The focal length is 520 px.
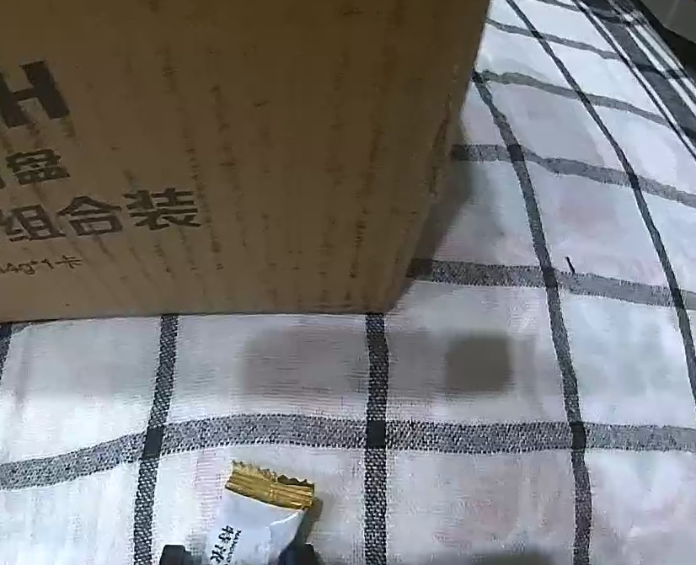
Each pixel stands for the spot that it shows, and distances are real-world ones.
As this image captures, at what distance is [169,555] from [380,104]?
0.102 m

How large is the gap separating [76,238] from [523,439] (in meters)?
0.127

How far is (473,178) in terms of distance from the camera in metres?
0.185

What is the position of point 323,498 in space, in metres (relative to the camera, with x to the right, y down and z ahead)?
(-0.005, 0.055, 0.124)

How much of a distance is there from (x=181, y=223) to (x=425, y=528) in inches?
3.75

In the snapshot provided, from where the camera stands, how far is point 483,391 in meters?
0.144

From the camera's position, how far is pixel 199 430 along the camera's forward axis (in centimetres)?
13.0

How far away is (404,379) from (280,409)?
36 millimetres

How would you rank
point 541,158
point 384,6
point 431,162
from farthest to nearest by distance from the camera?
point 541,158 → point 431,162 → point 384,6

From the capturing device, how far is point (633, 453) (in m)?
0.140

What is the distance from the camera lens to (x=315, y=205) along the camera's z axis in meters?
0.103

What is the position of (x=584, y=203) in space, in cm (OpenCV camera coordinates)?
(9.2, -3.5, 18.8)

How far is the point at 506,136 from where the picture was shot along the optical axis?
7.88 inches

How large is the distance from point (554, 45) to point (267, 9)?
0.246 meters

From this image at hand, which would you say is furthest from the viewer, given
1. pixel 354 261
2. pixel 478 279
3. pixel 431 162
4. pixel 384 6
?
pixel 478 279

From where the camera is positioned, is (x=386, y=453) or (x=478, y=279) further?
(x=478, y=279)

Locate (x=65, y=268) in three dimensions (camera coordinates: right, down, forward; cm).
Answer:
(-6.7, -0.6, 11.3)

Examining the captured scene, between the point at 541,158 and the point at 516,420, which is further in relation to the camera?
the point at 541,158

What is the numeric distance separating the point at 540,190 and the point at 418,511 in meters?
0.126

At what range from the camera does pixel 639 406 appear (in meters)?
0.148

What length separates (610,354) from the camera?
156 millimetres

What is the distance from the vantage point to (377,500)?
126 mm

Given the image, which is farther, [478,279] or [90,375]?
[478,279]
